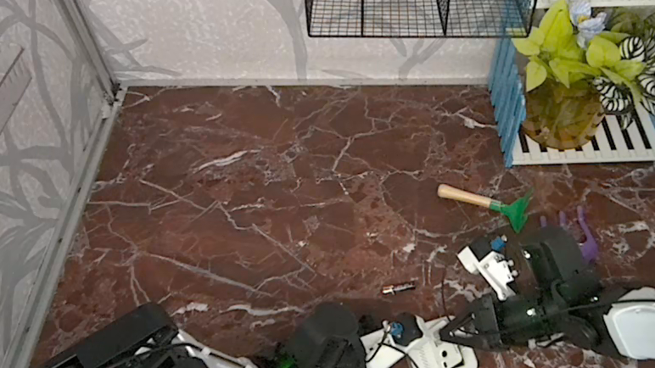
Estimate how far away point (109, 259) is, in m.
0.993
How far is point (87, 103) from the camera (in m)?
1.217
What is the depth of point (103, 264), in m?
0.983
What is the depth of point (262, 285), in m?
0.961
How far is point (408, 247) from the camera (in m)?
1.004
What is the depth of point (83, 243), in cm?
100.9
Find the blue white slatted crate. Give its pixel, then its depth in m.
(652, 132), 1.134 m
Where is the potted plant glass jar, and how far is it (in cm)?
(590, 68), 91.7 cm
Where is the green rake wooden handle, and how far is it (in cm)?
(515, 209), 104.5 cm
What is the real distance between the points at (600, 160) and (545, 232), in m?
0.396
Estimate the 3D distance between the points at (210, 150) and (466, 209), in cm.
47.0
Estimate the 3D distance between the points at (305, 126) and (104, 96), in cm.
42.8
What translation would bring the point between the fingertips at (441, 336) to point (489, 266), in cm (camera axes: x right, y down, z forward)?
6.4, -9.7, -1.1
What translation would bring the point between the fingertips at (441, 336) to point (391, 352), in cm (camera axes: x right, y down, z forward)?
-7.0, -1.3, -10.0
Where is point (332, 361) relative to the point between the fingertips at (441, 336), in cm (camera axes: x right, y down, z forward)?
-13.9, -1.4, -13.5
